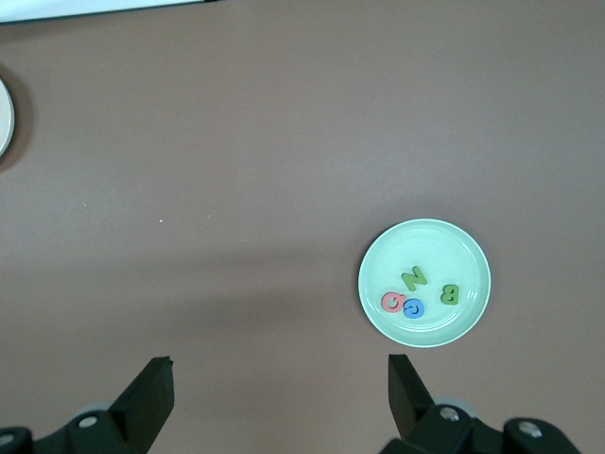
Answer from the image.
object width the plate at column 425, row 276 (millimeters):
197
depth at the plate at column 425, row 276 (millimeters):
572
